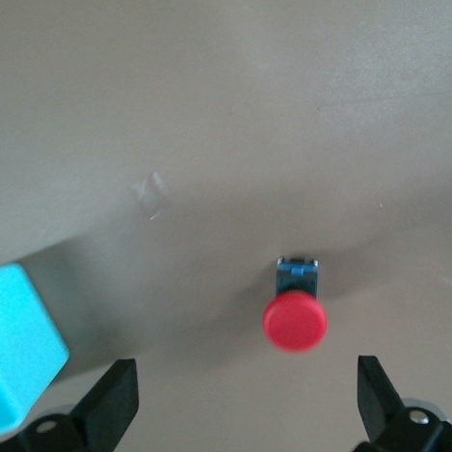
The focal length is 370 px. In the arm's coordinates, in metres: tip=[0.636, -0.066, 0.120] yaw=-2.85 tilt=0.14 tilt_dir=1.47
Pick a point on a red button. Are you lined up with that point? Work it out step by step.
Red button: at (294, 317)
Going straight down, the gripper lands at: (268, 267)
Error right in the image ≈ 0.020 m
Error up in the image ≈ -0.006 m
Image right, in the arm's axes = (cos(yaw), sin(yaw)) = (cos(-2.85), sin(-2.85)) = (-0.958, -0.287)
Image up, in the arm's axes = (-sin(yaw), cos(yaw)) = (0.287, -0.958)
Move = error right × image right + error up × image up = 0.020 × (-0.958, -0.287) + (-0.006) × (0.287, -0.958) = (-0.021, 0.000) m
Target = tip + move = (0.636, -0.066) + (-0.021, 0.000) = (0.615, -0.066) m
Length of the move = √((-0.021)² + 0.000²) = 0.021 m
Lined up (within 0.02 m)? 0.021 ≥ 0.02, so no
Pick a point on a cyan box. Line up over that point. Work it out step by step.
Cyan box: at (13, 350)
Going straight down, the gripper lands at: (268, 267)
Error right in the image ≈ -0.180 m
Error up in the image ≈ -0.043 m
Image right, in the arm's axes = (cos(yaw), sin(yaw)) = (cos(-2.85), sin(-2.85)) = (-0.958, -0.287)
Image up, in the arm's axes = (-sin(yaw), cos(yaw)) = (0.287, -0.958)
Move = error right × image right + error up × image up = -0.180 × (-0.958, -0.287) + (-0.043) × (0.287, -0.958) = (0.160, 0.093) m
Target = tip + move = (0.636, -0.066) + (0.160, 0.093) = (0.796, 0.027) m
Length of the move = √(0.160² + 0.093²) = 0.185 m
Lined up before the move (within 0.02 m)? 0.185 ≥ 0.02, so no
